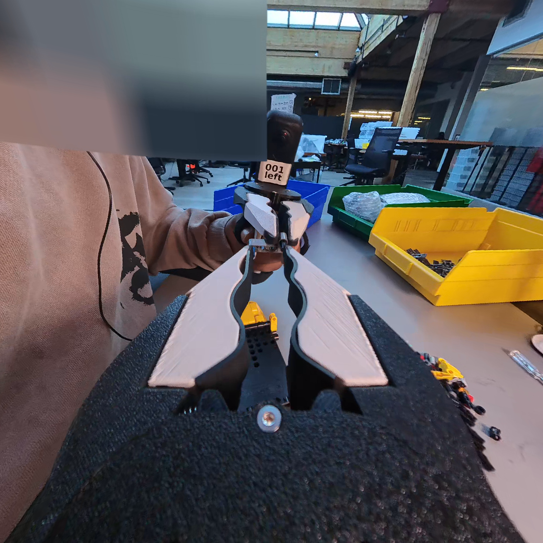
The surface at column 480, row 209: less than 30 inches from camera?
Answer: yes
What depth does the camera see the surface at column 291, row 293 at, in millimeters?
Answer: Roughly 106 millimeters.
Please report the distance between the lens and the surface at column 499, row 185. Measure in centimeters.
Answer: Somewhere near 423.0 centimeters.
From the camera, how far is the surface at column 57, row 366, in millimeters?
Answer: Its depth is about 172 millimeters.
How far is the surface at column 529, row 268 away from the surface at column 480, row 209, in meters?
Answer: 0.236 meters or so.
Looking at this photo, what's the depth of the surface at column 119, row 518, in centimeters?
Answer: It's 3.8 centimeters away.
